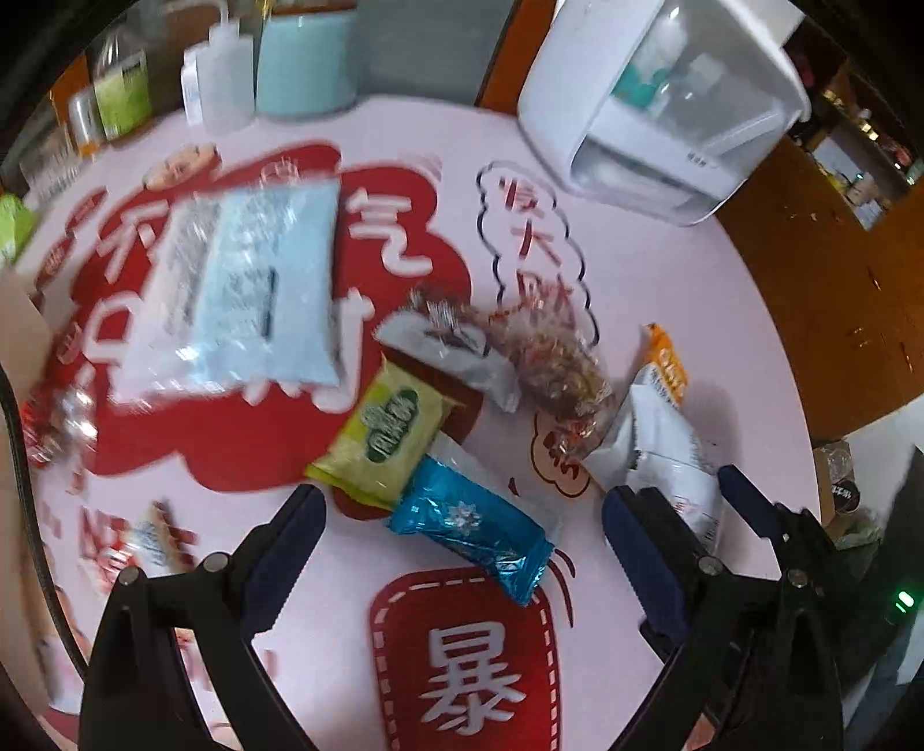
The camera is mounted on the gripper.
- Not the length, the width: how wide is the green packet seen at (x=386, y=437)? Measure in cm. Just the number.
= 3.7
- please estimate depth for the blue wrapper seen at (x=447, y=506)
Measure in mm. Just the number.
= 148
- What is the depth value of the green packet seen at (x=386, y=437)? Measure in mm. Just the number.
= 155
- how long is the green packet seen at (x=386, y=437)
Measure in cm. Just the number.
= 6.2
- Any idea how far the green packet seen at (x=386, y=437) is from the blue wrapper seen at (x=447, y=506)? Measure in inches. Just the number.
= 1.6
